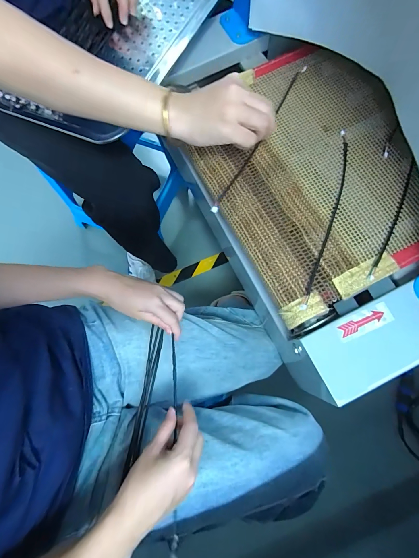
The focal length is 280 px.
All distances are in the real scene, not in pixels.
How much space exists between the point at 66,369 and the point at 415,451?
98.8 cm

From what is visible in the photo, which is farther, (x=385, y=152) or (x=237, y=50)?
(x=237, y=50)

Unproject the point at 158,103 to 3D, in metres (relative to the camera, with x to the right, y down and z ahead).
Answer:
(-0.061, -0.210, 0.334)

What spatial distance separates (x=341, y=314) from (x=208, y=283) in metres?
0.672

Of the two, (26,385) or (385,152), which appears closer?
(26,385)

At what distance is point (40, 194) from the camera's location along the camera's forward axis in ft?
6.101

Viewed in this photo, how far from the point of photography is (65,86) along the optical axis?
302 millimetres

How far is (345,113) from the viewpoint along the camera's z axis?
43.2 cm

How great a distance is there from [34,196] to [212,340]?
191.5 cm

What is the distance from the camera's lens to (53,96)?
0.310 metres

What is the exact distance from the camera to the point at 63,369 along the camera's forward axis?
0.363m

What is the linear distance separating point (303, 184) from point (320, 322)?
0.651ft

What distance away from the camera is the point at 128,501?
26.7cm

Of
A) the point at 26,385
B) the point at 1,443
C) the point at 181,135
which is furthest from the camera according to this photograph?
the point at 181,135

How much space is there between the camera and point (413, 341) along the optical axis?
335 mm

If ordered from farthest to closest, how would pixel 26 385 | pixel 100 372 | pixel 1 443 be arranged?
pixel 100 372 > pixel 26 385 > pixel 1 443

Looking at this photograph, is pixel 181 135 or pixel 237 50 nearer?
pixel 181 135

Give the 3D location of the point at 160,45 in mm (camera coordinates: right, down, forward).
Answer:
(-82, -389, 465)

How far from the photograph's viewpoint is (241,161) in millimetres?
417

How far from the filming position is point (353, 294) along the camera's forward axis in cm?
35.8

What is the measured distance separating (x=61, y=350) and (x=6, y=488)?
153 millimetres

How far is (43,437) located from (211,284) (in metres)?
0.741

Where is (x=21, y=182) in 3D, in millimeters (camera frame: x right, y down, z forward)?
(-1219, -630, 1813)
